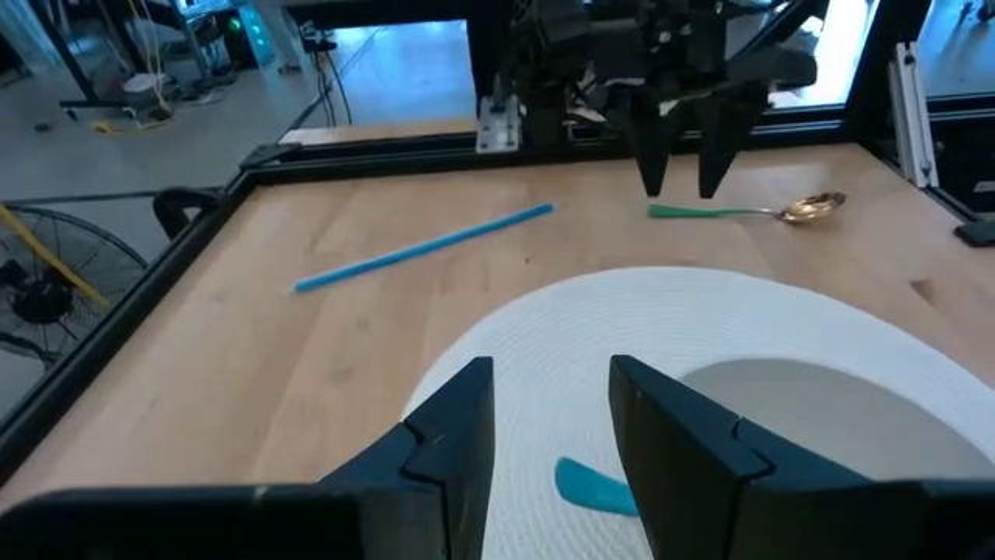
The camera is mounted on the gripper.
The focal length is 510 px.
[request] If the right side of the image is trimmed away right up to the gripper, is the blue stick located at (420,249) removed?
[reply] no
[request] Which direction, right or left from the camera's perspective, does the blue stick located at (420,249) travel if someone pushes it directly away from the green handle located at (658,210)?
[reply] left
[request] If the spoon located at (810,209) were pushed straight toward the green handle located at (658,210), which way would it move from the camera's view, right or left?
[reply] left
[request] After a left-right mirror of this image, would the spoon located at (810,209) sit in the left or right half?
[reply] left
